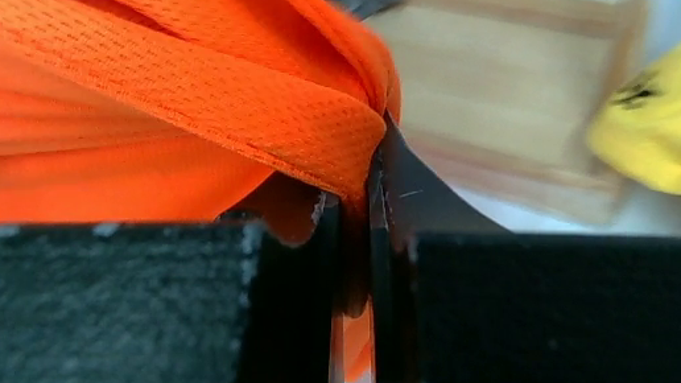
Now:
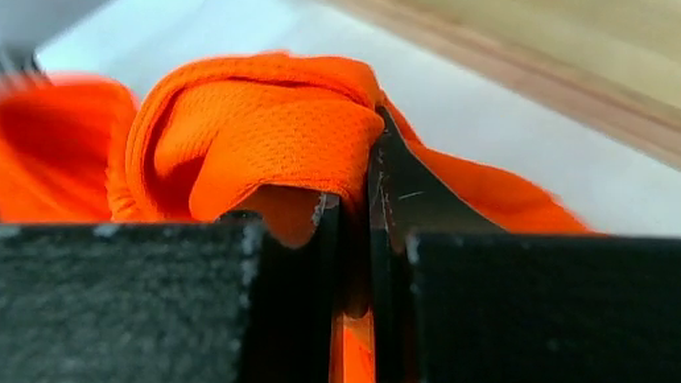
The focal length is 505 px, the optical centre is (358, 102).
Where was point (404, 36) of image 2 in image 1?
hidden
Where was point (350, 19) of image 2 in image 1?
hidden
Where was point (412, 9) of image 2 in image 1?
hidden
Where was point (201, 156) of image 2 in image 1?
moved
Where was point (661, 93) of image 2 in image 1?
[484, 135]
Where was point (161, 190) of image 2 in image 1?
moved
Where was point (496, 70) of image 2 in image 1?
hidden
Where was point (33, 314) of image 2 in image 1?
on the gripper
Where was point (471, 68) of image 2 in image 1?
hidden
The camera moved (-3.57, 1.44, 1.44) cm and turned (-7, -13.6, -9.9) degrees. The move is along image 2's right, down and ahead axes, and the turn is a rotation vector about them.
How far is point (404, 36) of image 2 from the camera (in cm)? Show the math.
Same point in image 1: hidden, so can't triangulate
Depth by eye ≈ 54.8 cm
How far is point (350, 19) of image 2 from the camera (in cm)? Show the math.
Same point in image 1: hidden, so can't triangulate
Depth by eye ≈ 60.3 cm
